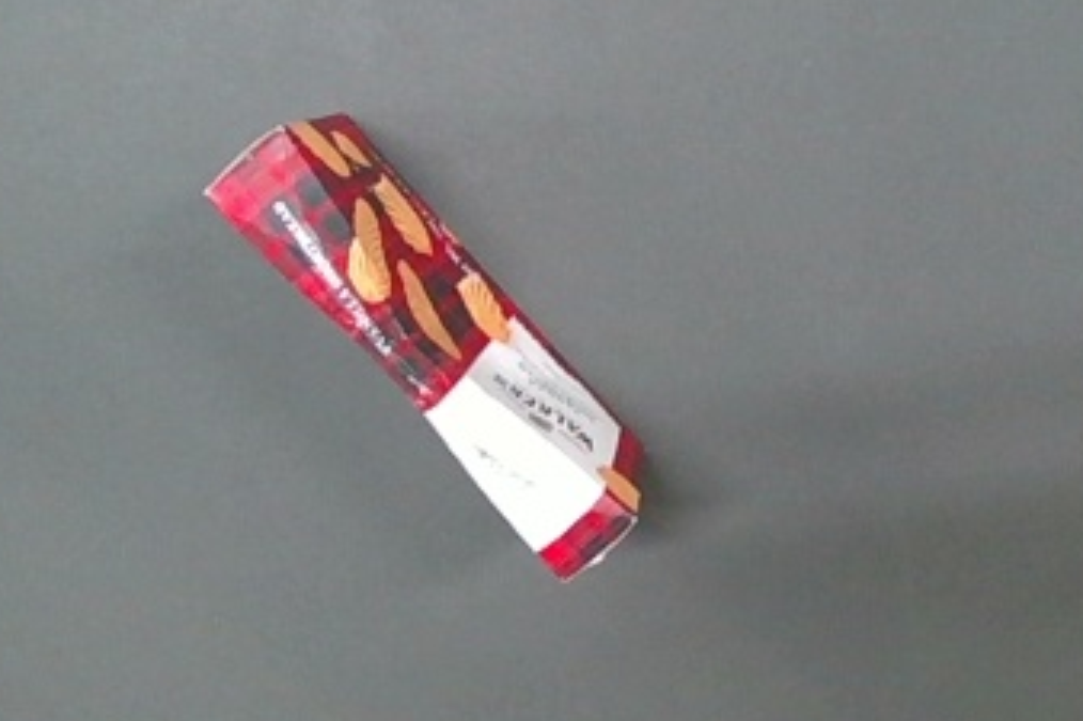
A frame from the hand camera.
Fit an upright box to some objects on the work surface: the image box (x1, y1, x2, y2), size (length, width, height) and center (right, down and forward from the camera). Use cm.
1. red snack bar: [208, 115, 641, 580], [20.9, 4.9, 11.0], [-3.7, -1.4, 53.7] cm

